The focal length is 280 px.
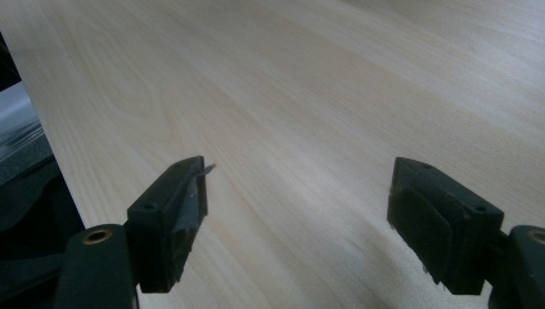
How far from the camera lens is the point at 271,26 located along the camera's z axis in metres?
0.220

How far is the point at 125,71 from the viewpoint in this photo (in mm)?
221

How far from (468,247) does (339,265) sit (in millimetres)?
67

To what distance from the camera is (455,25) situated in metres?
0.188

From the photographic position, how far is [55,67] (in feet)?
0.788

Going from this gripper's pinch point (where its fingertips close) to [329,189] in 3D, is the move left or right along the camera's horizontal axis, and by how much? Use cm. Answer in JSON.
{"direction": "right", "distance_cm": 2.0}

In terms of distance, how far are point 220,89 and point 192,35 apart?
0.073m

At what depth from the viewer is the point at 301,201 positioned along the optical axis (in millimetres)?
141

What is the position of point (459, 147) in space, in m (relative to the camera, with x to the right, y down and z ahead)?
(0.096, -0.003, 0.142)

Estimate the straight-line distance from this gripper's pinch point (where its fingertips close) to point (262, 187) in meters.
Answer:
0.040

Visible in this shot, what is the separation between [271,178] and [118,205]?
0.088 m

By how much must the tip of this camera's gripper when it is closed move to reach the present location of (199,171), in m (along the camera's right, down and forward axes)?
(-0.033, -0.001, -0.019)

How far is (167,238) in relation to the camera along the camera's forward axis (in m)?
0.068

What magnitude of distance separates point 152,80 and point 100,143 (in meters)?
0.060

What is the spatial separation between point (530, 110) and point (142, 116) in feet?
0.753

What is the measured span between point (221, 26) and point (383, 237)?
0.659ft

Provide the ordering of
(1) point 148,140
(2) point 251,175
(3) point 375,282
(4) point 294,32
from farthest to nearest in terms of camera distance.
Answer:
(4) point 294,32 > (1) point 148,140 > (2) point 251,175 > (3) point 375,282

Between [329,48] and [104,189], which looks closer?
[104,189]

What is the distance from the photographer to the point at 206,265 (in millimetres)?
132

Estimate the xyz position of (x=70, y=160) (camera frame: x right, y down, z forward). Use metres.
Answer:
(-0.132, 0.004, 0.181)

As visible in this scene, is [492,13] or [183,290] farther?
[492,13]

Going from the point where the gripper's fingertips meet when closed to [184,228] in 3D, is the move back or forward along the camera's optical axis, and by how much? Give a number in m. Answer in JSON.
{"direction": "back", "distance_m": 0.033}

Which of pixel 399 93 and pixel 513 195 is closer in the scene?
pixel 513 195

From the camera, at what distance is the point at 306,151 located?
15.6 centimetres

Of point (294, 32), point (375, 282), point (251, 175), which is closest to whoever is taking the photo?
point (375, 282)

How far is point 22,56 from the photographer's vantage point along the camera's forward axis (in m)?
0.258

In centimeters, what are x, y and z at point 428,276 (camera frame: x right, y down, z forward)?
(6.5, 5.0, 11.5)
